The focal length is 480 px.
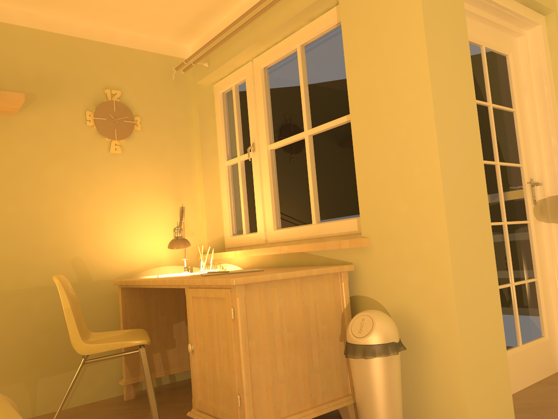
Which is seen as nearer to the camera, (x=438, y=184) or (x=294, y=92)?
(x=438, y=184)

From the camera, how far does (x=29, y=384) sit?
2.73m

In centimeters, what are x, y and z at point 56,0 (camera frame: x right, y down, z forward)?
(-132, -124, 288)

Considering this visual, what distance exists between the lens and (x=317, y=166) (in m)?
2.77

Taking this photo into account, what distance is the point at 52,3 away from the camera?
2900 mm

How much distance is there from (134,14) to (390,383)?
8.73ft

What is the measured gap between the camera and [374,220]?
2239 mm

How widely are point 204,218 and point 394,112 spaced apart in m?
1.80

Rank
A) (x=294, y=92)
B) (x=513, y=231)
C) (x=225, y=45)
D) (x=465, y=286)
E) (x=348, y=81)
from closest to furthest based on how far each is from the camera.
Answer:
(x=465, y=286) < (x=348, y=81) < (x=513, y=231) < (x=294, y=92) < (x=225, y=45)

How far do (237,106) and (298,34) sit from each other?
76 centimetres

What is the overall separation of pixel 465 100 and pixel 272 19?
4.19 ft

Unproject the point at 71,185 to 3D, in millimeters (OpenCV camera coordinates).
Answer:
(-1290, -147, 2999)

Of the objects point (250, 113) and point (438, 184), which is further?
point (250, 113)

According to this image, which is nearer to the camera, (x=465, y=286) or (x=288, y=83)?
(x=465, y=286)

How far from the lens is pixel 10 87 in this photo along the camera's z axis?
2.86 meters

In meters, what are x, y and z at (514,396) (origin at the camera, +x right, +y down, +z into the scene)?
(1.17, 0.93, 2.40)

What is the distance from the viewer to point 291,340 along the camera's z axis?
6.80ft

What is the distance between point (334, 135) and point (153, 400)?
1630 millimetres

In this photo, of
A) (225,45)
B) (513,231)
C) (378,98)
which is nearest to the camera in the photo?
(378,98)

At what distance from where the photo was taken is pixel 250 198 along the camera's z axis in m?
3.31

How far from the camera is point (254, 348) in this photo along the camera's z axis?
1.95 m

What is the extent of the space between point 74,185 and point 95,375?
1.17 metres

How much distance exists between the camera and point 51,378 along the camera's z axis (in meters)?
2.80
